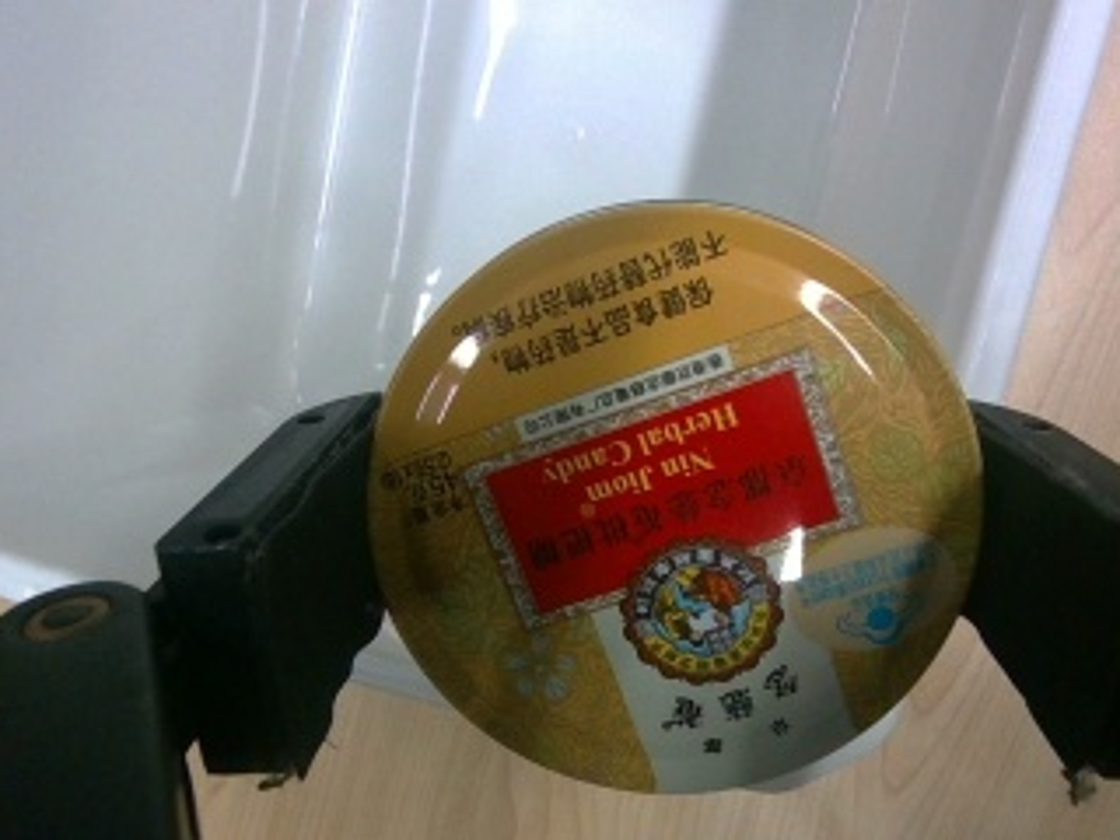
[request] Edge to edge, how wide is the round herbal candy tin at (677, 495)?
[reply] It measures about 6.6cm.
